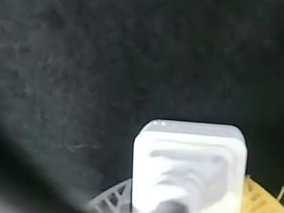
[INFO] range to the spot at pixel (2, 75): 13 cm
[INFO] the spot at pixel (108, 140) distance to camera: 13 cm
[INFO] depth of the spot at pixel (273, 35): 11 cm
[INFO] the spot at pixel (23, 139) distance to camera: 13 cm
